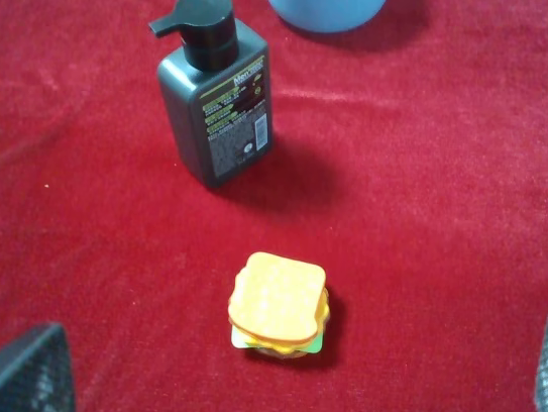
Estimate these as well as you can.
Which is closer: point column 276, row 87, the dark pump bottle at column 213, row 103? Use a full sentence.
In the comparison between point column 276, row 87 and the dark pump bottle at column 213, row 103, the closer to the camera is the dark pump bottle at column 213, row 103.
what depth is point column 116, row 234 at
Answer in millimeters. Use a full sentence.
The distance from the camera to point column 116, row 234 is 399mm.
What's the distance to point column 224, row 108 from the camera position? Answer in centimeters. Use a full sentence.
Measured from the camera, point column 224, row 108 is 36.3cm away.
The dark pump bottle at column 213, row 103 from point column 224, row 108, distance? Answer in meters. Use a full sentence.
The actual distance between the dark pump bottle at column 213, row 103 and point column 224, row 108 is close to 0.012m.
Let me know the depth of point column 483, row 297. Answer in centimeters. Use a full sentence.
The distance from the camera to point column 483, row 297 is 36.9cm.
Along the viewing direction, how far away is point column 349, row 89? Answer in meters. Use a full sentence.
In camera coordinates, point column 349, row 89 has a depth of 0.464m.
